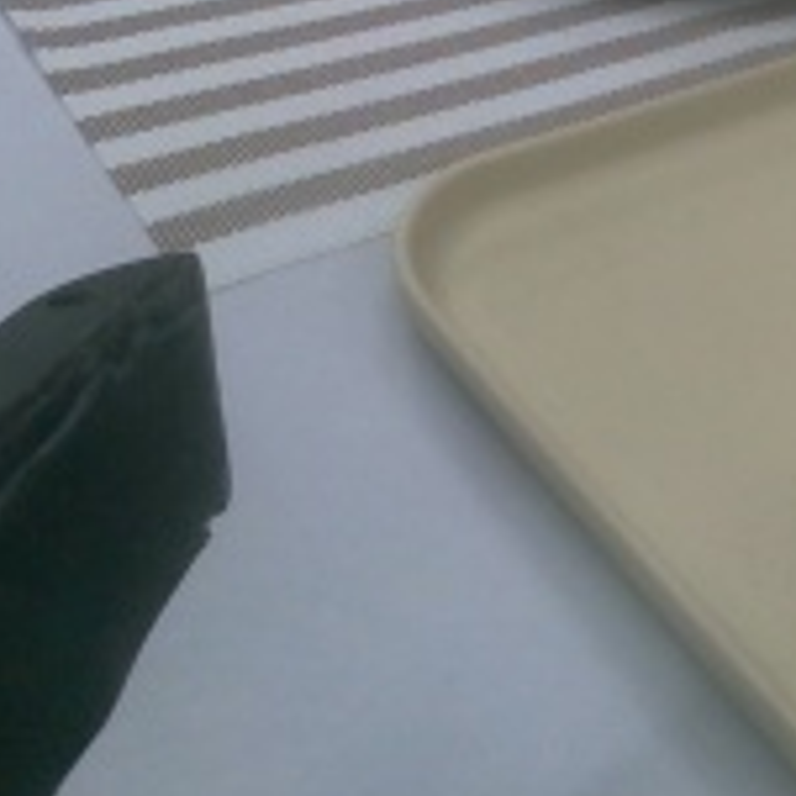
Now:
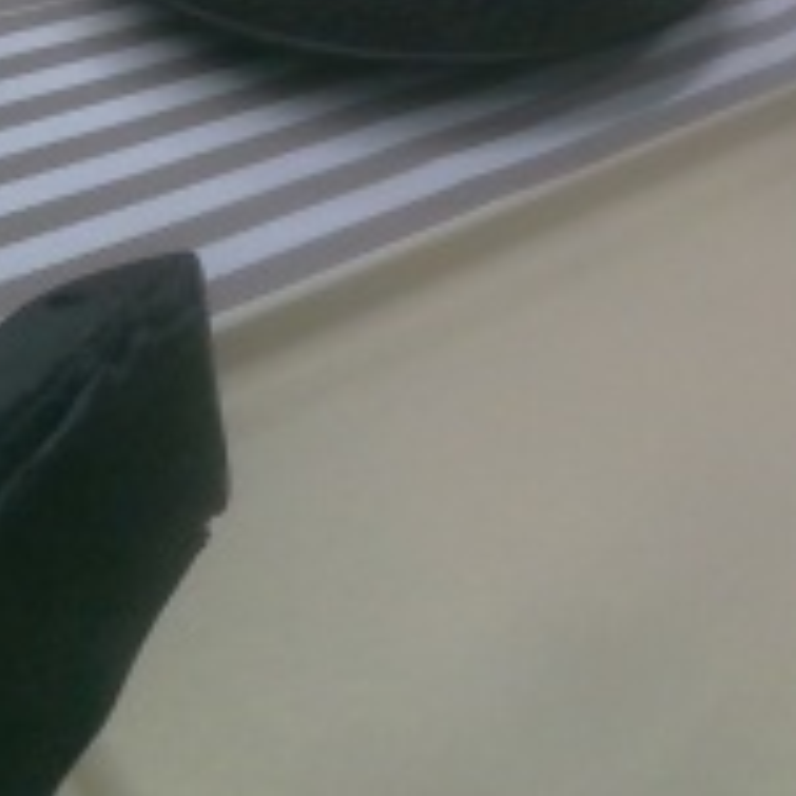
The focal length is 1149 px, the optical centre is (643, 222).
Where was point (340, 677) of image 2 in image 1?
[726, 394]
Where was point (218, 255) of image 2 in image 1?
[551, 92]
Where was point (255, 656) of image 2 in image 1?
[651, 374]
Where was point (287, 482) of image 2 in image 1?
[650, 254]
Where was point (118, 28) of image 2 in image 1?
out of view
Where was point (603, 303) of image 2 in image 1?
out of view
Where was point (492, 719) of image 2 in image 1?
out of view
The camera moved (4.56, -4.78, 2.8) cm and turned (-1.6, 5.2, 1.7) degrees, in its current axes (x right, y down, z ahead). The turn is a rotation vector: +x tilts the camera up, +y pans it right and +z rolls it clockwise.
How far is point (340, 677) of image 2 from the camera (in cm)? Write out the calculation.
In image 1: (726, 394)
Lens distortion: small
Corrected for the turn = (726, 394) rotated by (1.6, -5.2, -1.7) degrees = (626, 360)
Disparity in y = 360 - 677 = -317 px
Pixels from centre = 360 - 222 = 138 px
Depth = (focal length * move down - pixels from centre * move ahead) / disparity = (1149 * (-4.78) - 138 * 2.8) / (-317) = (-5492.22 - 386.4) / (-317) = -5878.62 / (-317) = 18.5 cm
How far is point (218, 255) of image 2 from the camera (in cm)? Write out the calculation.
In image 1: (551, 92)
Lens distortion: small
Corrected for the turn = (551, 92) rotated by (1.6, -5.2, -1.7) degrees = (440, 62)
Disparity in x = 440 - 218 = 222 px
Pixels from centre = 440 - 643 = -203 px
Depth = (focal length * move right - pixels from centre * move ahead) / disparity = (1149 * 4.56 - (-203) * 2.8) / 222 = (5239.44 - (-568.4)) / 222 = 5807.84 / 222 = 26.2 cm
